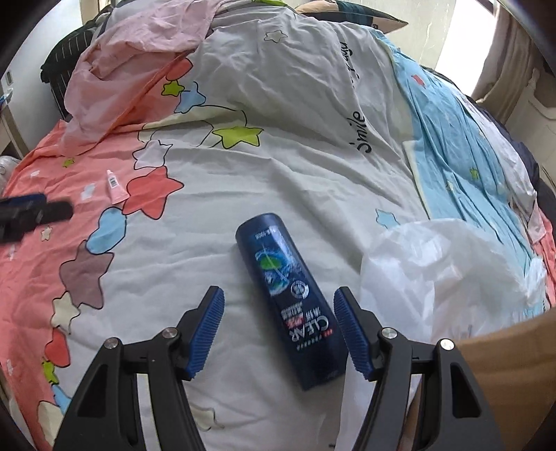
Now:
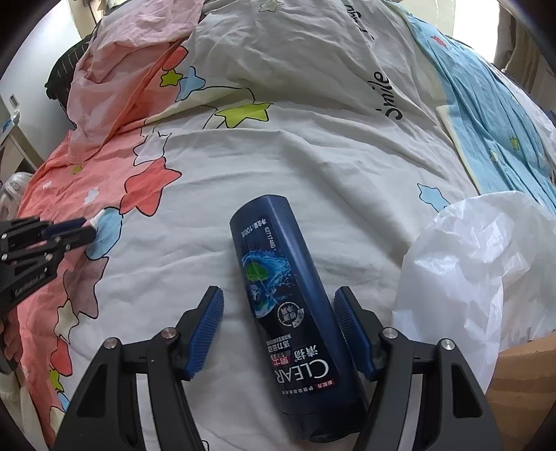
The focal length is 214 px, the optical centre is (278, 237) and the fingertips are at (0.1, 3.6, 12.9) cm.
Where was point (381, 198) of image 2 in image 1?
[345, 219]
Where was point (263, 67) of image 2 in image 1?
[260, 96]
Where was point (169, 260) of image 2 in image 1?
[178, 258]
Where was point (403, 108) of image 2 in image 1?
[373, 143]
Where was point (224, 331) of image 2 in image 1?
[229, 315]
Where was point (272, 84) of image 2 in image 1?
[266, 112]
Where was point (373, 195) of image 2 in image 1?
[340, 217]
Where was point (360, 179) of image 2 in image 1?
[331, 204]
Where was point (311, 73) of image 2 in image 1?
[300, 107]
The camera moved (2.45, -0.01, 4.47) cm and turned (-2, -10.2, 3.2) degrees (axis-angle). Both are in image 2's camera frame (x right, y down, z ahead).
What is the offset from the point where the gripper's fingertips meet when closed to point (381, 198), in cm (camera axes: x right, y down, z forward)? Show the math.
In image 1: (345, 219)
Lens distortion: small
Corrected for the turn = (345, 219) rotated by (2, 10.2, -3.2) degrees = (389, 205)
Disparity in x = 389 − 381 = 8 px, too small to triangulate
Depth ≈ 13.1 cm
Right of the camera ≈ 6.9 cm
Down from the camera ≈ -2.6 cm
Offset = (right, down, depth) − fingertips = (6.9, -2.6, 13.1) − (0.1, 3.6, 12.9) = (6.8, -6.2, 0.2) cm
Is that point where the fingertips would close? no
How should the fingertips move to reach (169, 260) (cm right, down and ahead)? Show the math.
In image 1: (178, 258)
Lens distortion: large, but it has little effect on this depth
Corrected for the turn = (178, 258) rotated by (2, 10.2, -3.2) degrees = (222, 254)
Disparity in x = 222 − 169 = 53 px
Pixels from centre = 222 − 278 = -56 px
Depth = (focal length × move right − pixels from centre × move ahead) / disparity = (214 × 2.45 − (-56) × 4.47) / 53 = (524.3 − (-250.32)) / 53 = 774.62 / 53 = 14.6 cm
Right of the camera ≈ -8.3 cm
Down from the camera ≈ 1.7 cm
Offset = (right, down, depth) − fingertips = (-8.3, 1.7, 14.6) − (0.1, 3.6, 12.9) = (-8.4, -1.9, 1.7) cm
Is that point where the fingertips would close? no
